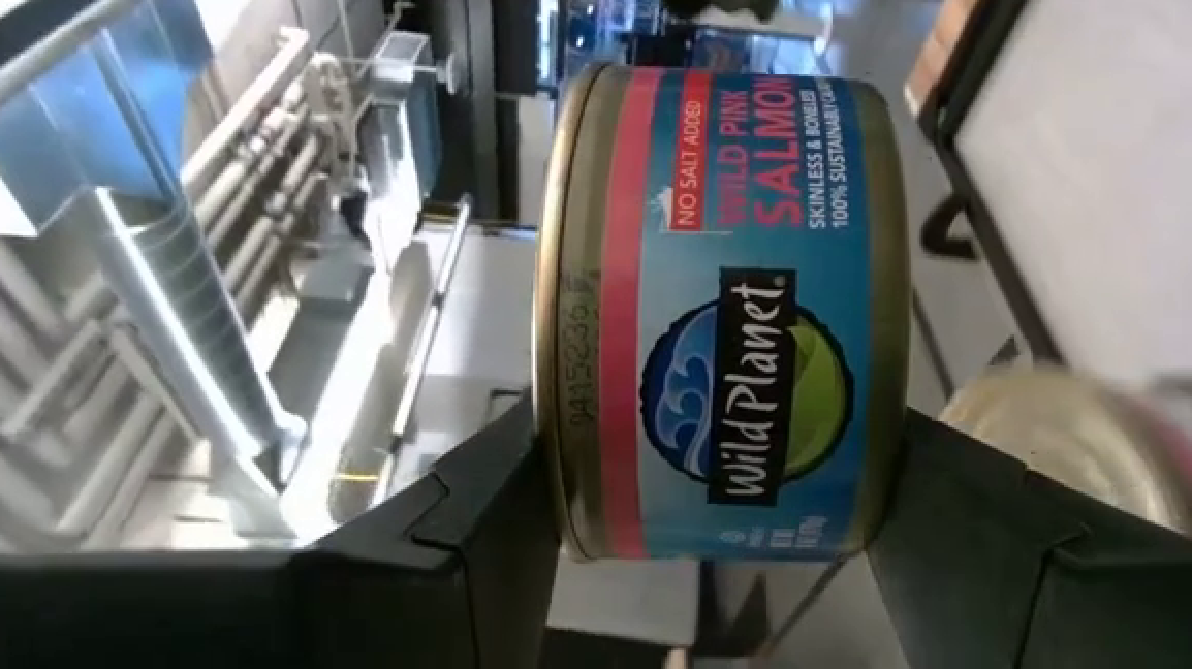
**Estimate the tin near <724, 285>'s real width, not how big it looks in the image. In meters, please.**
0.045

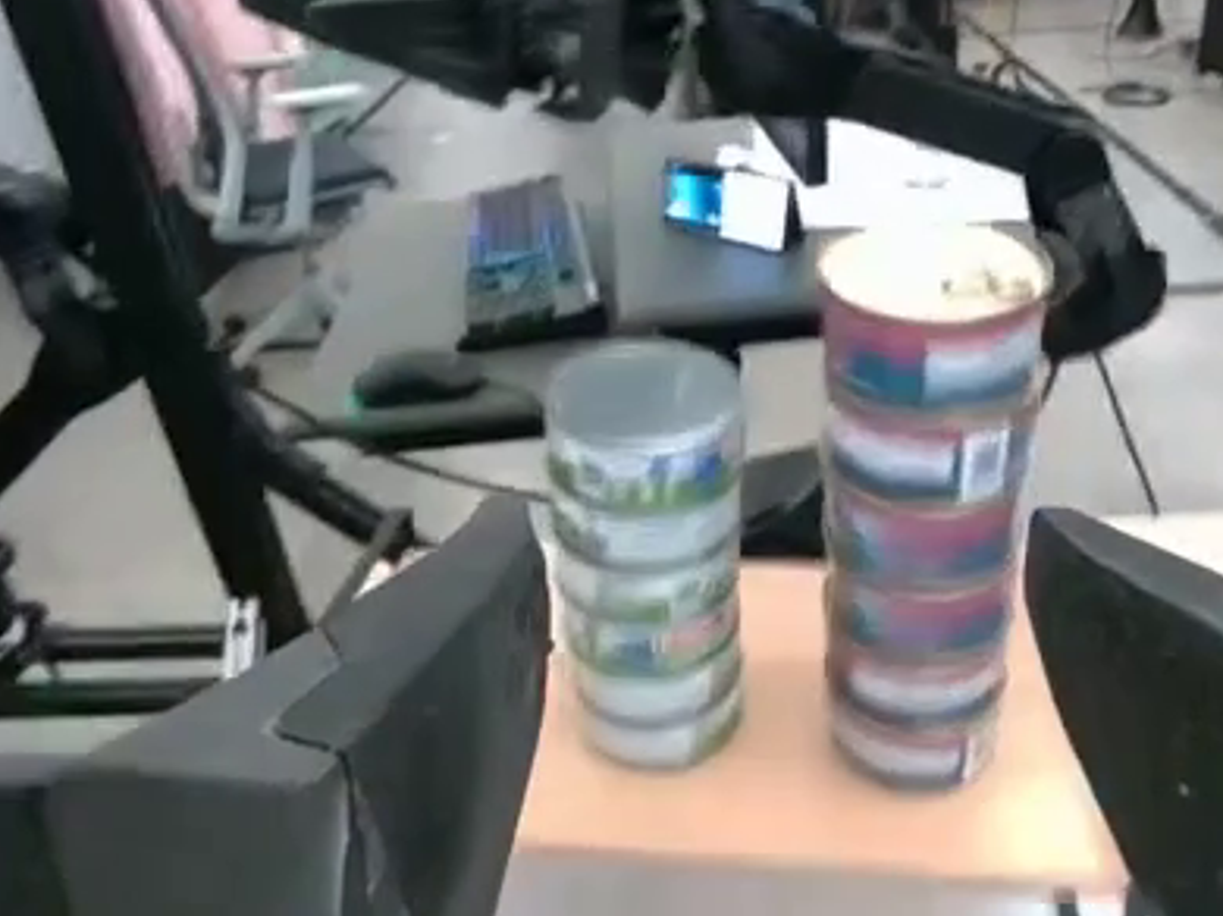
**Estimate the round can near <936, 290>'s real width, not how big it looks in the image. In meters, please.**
0.079

